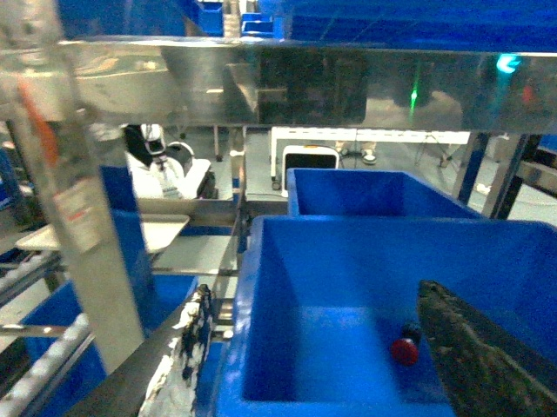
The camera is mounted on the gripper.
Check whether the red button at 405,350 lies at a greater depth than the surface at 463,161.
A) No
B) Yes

A)

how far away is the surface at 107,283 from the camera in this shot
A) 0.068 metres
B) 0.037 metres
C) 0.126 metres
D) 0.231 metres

D)

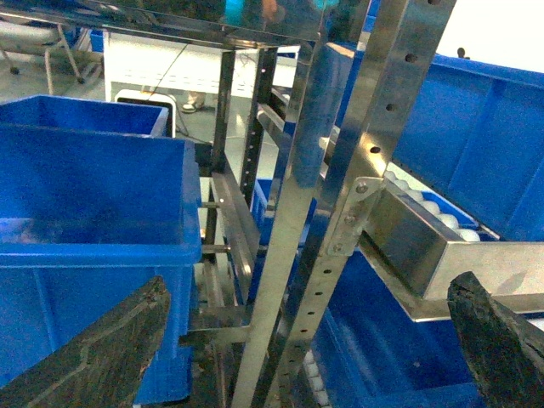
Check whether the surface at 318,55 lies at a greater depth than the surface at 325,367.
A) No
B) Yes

A)

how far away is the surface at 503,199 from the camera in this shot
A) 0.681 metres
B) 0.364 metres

B)

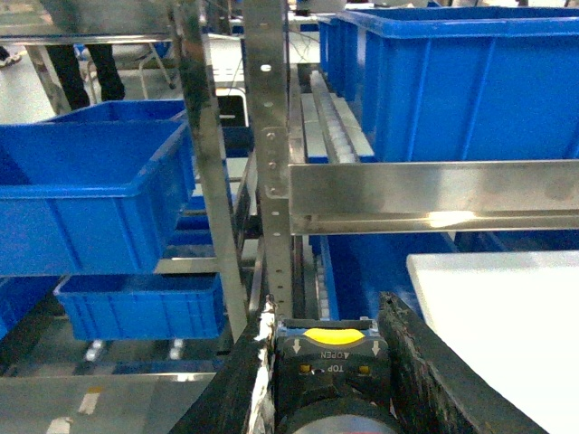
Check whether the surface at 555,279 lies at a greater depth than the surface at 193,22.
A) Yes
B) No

A)

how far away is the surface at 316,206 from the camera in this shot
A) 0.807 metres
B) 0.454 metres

B)

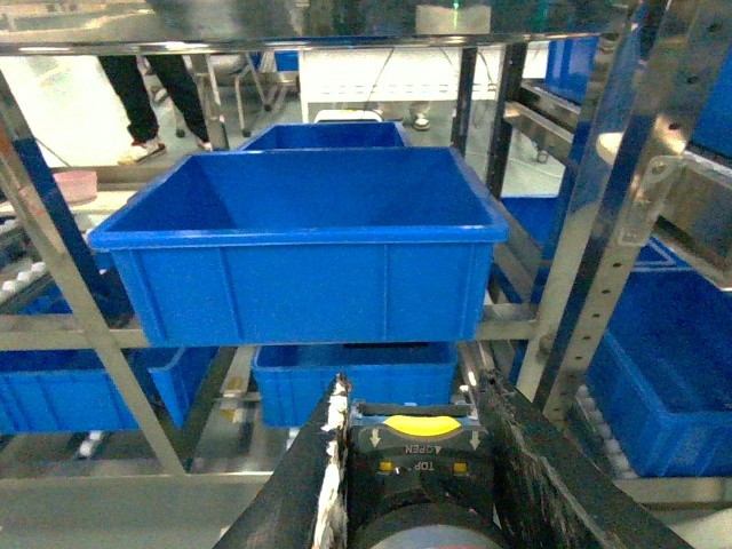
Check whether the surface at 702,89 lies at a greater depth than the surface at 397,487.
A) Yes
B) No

A)

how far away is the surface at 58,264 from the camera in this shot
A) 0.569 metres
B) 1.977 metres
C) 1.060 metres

A)

